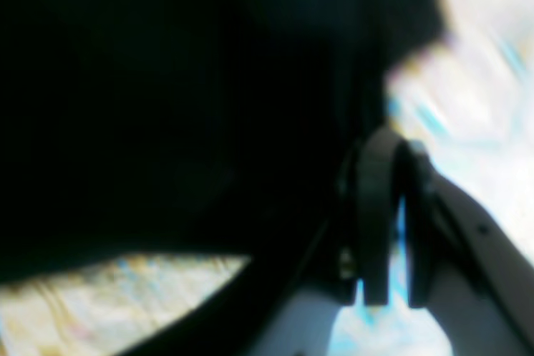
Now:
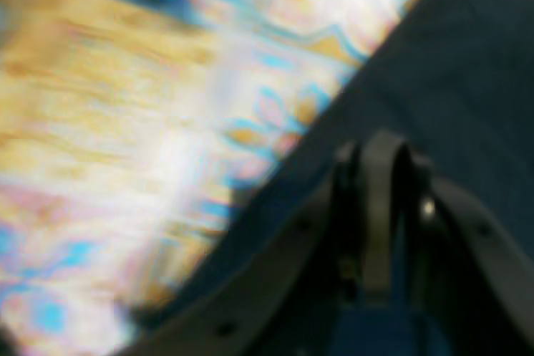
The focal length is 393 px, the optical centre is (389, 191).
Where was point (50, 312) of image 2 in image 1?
out of view
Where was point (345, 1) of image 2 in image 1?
out of view
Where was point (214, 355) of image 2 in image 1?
on the gripper
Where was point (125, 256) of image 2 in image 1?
out of view
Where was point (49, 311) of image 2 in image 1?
out of view
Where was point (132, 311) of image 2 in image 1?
out of view
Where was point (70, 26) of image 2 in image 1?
out of view
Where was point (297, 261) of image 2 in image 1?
on the gripper
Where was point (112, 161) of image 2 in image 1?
out of view
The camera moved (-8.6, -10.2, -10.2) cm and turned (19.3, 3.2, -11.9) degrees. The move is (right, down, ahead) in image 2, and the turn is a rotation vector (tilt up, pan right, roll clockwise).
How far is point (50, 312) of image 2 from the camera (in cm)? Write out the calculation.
Match in image 1: out of view, so can't triangulate
Depth by eye ~ 18.2 cm
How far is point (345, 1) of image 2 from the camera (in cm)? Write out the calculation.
Match in image 1: out of view, so can't triangulate
Depth by eye ~ 18.7 cm
